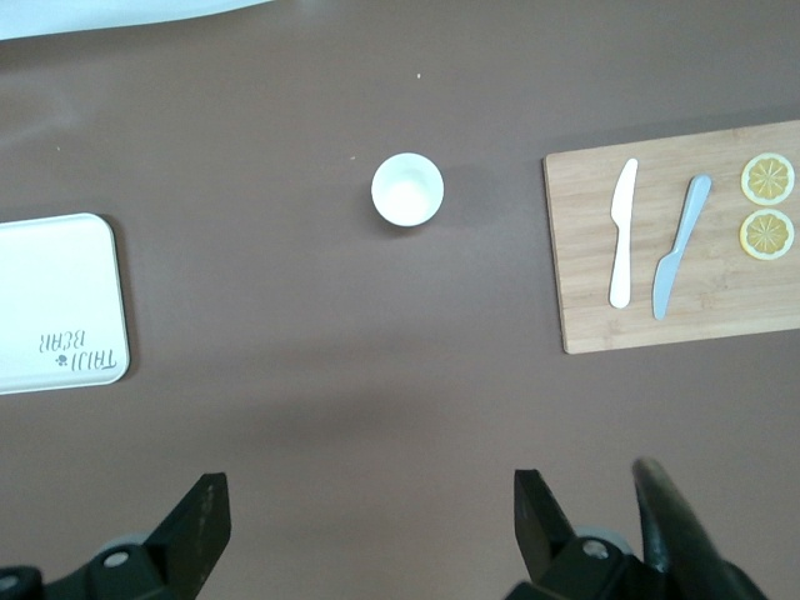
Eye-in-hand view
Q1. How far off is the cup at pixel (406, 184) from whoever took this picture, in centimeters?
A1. The depth is 55.8 cm.

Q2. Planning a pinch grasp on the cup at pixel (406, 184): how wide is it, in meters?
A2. Roughly 0.079 m.

